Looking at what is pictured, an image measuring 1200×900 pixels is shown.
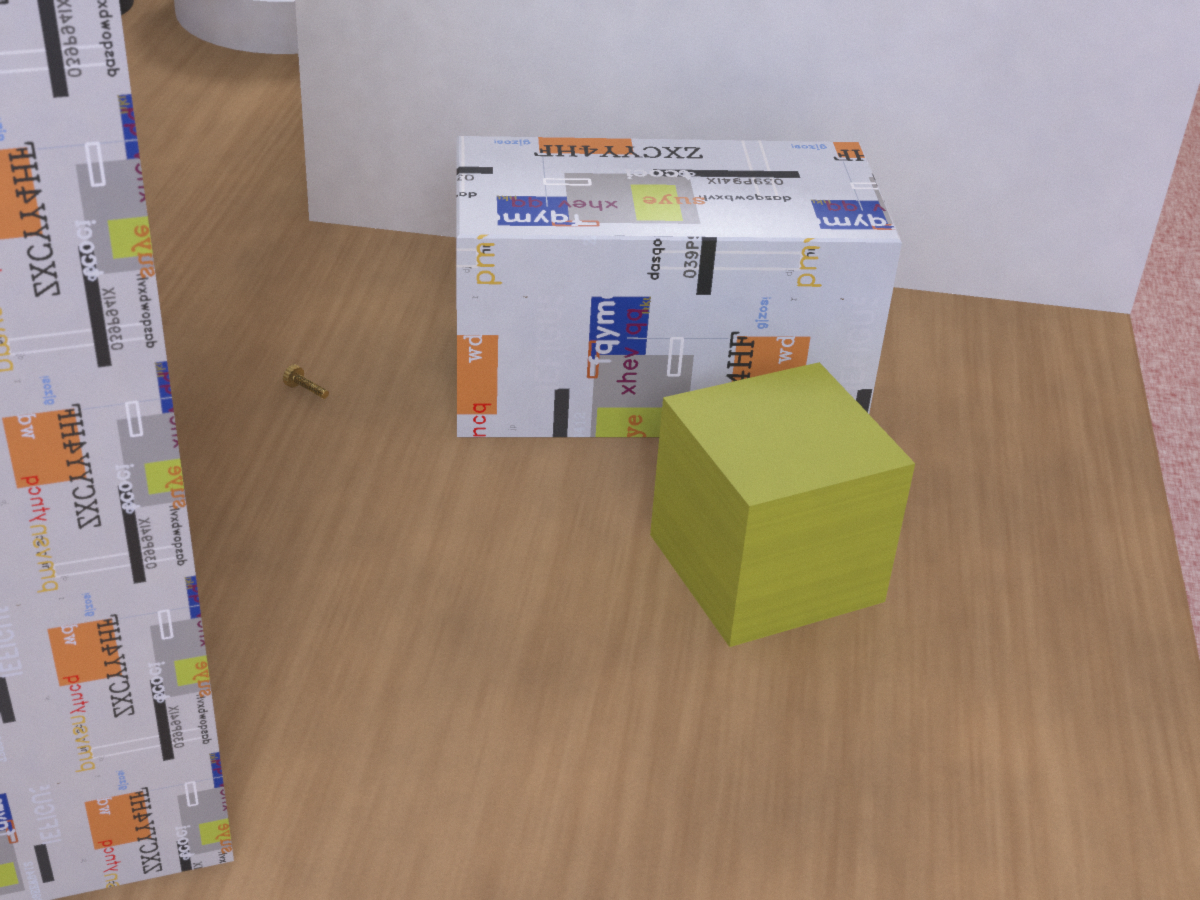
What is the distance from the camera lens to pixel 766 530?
41.4 cm

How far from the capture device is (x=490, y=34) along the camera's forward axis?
54.8 cm

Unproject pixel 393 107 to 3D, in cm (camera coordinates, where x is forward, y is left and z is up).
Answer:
(56.9, 7.2, 12.0)

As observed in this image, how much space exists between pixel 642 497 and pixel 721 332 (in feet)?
0.18

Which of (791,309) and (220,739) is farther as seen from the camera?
(791,309)

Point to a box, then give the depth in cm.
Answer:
(659, 275), 47.1 cm

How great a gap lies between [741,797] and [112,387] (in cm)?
18.8

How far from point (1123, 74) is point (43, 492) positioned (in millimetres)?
380

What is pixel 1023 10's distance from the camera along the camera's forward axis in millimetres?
520

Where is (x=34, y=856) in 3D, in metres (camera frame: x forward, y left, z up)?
(0.351, 0.122, -0.088)

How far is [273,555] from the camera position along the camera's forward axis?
1.494ft

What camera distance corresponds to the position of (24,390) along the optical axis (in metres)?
0.28

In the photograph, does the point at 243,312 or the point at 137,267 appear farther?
the point at 243,312

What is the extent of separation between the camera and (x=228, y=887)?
367 mm

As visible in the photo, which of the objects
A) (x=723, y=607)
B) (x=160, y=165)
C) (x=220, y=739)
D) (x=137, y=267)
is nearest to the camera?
(x=137, y=267)

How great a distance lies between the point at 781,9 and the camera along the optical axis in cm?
53.0

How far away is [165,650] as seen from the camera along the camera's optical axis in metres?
0.33

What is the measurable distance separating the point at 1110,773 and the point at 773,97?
10.01 inches
